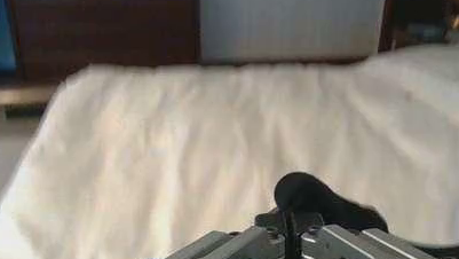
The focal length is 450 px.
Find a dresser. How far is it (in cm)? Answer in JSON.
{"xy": [84, 10], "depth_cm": 272.3}
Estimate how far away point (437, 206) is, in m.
0.819
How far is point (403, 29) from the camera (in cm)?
261.5
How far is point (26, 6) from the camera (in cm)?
264.8
